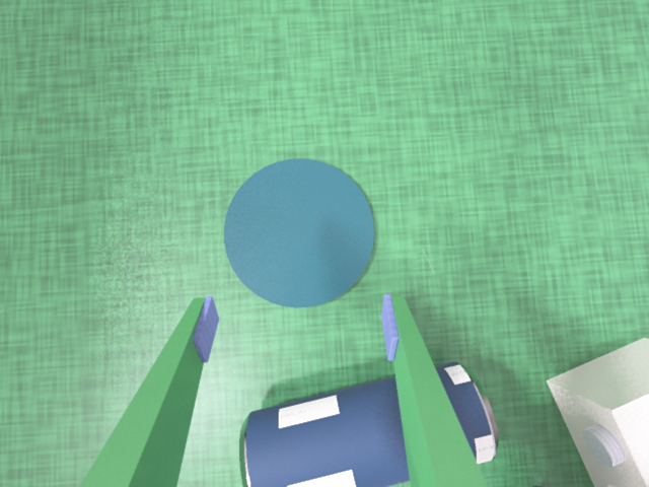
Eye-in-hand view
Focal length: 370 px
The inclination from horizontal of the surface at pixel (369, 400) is 59°.
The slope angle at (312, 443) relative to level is 26°.
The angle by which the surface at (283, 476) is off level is 3°.
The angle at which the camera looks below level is 84°.
